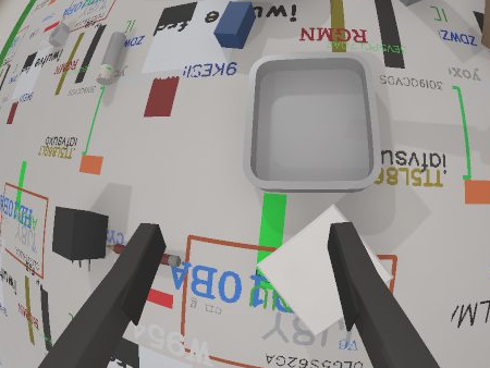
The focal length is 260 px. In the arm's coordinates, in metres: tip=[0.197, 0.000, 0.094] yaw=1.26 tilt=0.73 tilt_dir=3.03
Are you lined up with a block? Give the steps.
Block: at (311, 273)
Where the gripper would land if lowered straight down: (281, 230)
Offset right in the picture ≈ 0.024 m
Offset up in the picture ≈ -0.023 m
Picture right, in the arm's axes = (cos(yaw), sin(yaw)) = (cos(1.26), sin(1.26)) = (0.306, 0.952)
Picture up, in the arm's axes = (-sin(yaw), cos(yaw)) = (-0.952, 0.306)
Move = offset right × picture right + offset up × picture up = 0.024 × (0.306, 0.952) + (-0.023) × (-0.952, 0.306) = (0.029, 0.016) m
New position = tip + move = (0.197, 0.000) + (0.029, 0.016) = (0.226, 0.016) m
Distance to move = √(0.029² + 0.016²) = 0.033 m
Lined up (within 0.02 m)? 0.033 ≥ 0.02, so no
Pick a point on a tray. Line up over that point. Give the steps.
Tray: at (311, 124)
Where the gripper would land if lowered straight down: (281, 230)
Offset right in the picture ≈ 0.028 m
Offset up in the picture ≈ 0.084 m
Picture right, in the arm's axes = (cos(yaw), sin(yaw)) = (cos(1.26), sin(1.26)) = (0.306, 0.952)
Picture up, in the arm's axes = (-sin(yaw), cos(yaw)) = (-0.952, 0.306)
Move = offset right × picture right + offset up × picture up = 0.028 × (0.306, 0.952) + 0.084 × (-0.952, 0.306) = (-0.071, 0.052) m
New position = tip + move = (0.197, 0.000) + (-0.071, 0.052) = (0.126, 0.052) m
Distance to move = √((-0.071)² + 0.052²) = 0.088 m
Lined up before moving (within 0.02 m)? 0.088 ≥ 0.02, so no
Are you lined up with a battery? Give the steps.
Battery: at (111, 59)
Where the gripper would land if lowered straight down: (281, 230)
Offset right in the picture ≈ -0.194 m
Offset up in the picture ≈ 0.190 m
Picture right, in the arm's axes = (cos(yaw), sin(yaw)) = (cos(1.26), sin(1.26)) = (0.306, 0.952)
Picture up, in the arm's axes = (-sin(yaw), cos(yaw)) = (-0.952, 0.306)
Move = offset right × picture right + offset up × picture up = -0.194 × (0.306, 0.952) + 0.190 × (-0.952, 0.306) = (-0.240, -0.127) m
New position = tip + move = (0.197, 0.000) + (-0.240, -0.127) = (-0.043, -0.127) m
Distance to move = √((-0.240)² + (-0.127)²) = 0.272 m
Lined up (within 0.02 m)? 0.272 ≥ 0.02, so no
